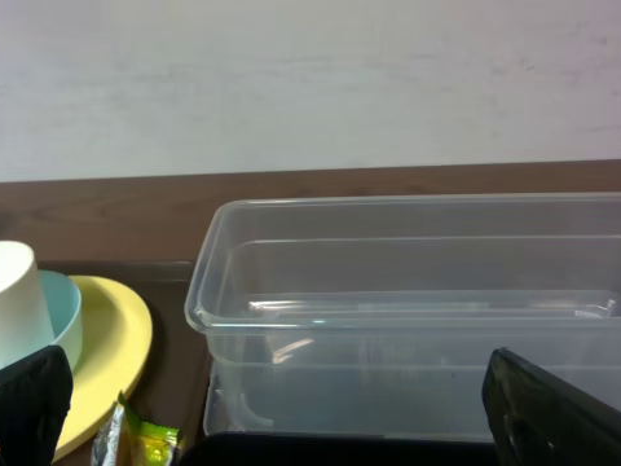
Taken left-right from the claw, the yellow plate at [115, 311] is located 13 cm left.
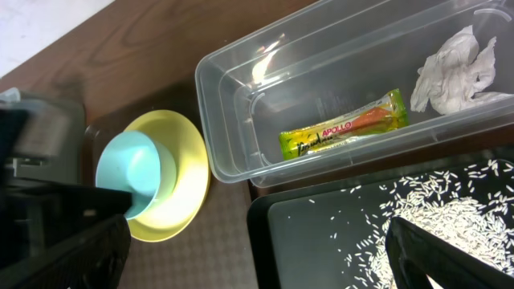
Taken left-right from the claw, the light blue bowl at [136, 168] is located 18 cm left.
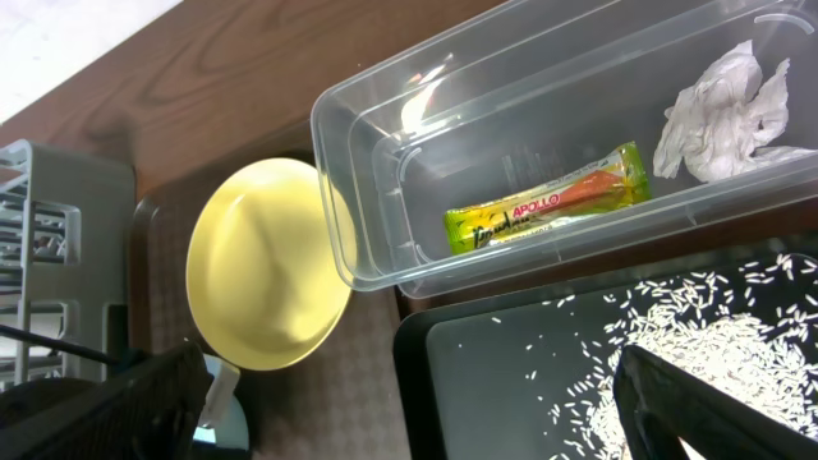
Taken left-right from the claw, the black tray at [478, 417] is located 5 cm right.
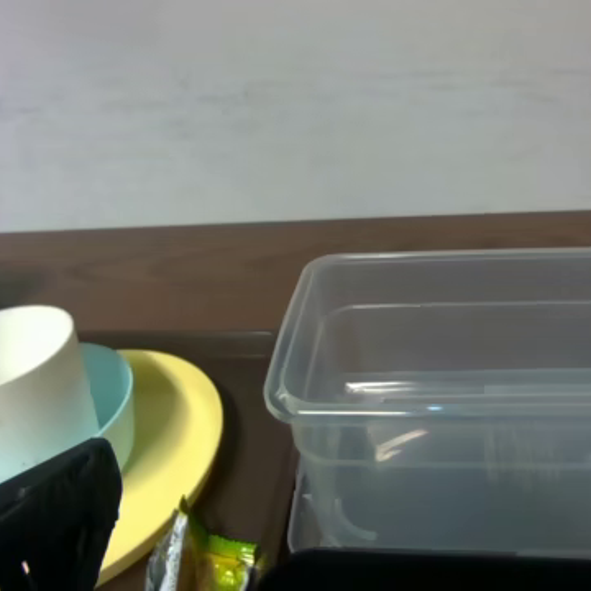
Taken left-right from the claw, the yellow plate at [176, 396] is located 13 cm left.
